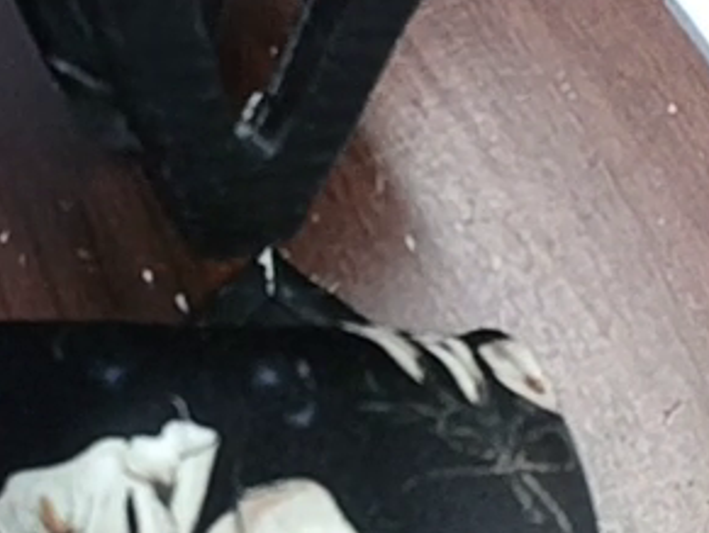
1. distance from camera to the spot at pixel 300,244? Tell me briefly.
About 0.141 m from the camera.
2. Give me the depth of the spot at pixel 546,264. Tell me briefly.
It's roughly 0.140 m from the lens.
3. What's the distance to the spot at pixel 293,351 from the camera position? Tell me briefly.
0.081 m or so.
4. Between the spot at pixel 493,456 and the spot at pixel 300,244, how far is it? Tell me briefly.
About 0.072 m apart.
